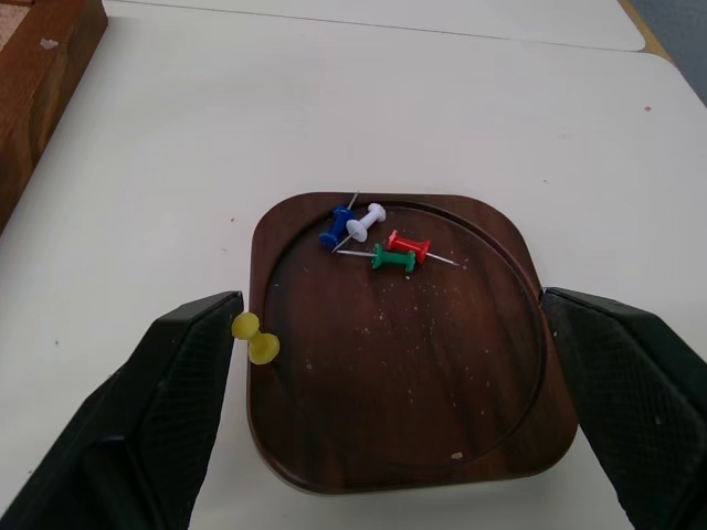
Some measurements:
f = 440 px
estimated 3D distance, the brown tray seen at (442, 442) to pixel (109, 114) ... 17.2 centimetres
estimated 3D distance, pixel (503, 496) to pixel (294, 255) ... 9.4 centimetres
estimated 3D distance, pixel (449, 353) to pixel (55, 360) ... 11.4 centimetres
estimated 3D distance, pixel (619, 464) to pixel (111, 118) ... 19.4 centimetres
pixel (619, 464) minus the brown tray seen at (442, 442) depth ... -4.6 centimetres
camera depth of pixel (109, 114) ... 17.2 centimetres
